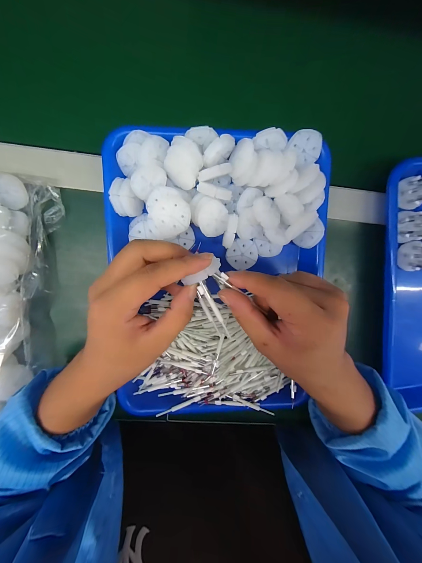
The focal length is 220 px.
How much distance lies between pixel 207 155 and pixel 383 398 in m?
0.31

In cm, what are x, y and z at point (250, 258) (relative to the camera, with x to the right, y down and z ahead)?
(4.8, -3.0, 27.2)

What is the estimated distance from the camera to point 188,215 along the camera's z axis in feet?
0.73

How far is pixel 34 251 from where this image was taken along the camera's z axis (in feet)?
0.78

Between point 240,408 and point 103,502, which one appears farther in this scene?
point 240,408

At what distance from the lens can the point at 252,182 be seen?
0.23 m

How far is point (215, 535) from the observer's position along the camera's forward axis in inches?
9.47

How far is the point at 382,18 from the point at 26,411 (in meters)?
0.92

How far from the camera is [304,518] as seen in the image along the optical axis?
21.1 centimetres

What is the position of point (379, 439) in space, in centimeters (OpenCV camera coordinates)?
(16.1, 15.2, 22.0)

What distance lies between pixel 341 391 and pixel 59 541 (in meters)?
0.28

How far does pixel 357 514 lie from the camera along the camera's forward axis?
21.7 centimetres

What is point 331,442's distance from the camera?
248mm

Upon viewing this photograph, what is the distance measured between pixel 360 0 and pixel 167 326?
80.7 centimetres

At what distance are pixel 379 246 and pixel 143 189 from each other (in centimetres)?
30.6

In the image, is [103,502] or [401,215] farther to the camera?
[401,215]

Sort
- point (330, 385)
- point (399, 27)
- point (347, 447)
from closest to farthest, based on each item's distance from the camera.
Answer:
point (330, 385) → point (347, 447) → point (399, 27)

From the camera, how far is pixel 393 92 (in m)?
0.50

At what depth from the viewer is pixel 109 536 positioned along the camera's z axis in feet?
0.58

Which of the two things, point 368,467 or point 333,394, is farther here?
point 368,467

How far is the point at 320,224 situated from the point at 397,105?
20.92 inches

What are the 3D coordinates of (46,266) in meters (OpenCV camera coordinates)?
(-0.197, -0.019, 0.251)

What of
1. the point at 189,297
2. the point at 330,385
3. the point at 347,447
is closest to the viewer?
the point at 189,297
